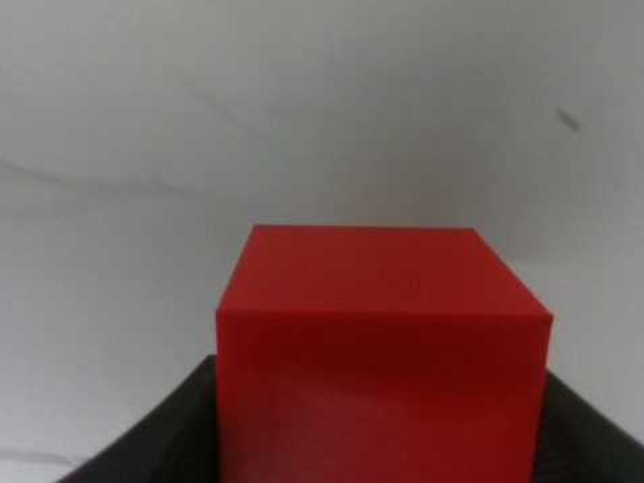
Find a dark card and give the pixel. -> There isn't a dark card in this view.
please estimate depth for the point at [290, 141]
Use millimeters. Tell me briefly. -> Maybe 175 millimetres.
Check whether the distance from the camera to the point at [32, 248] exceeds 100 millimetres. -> Yes
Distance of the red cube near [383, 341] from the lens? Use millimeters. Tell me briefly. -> Roughly 94 millimetres from the viewpoint.
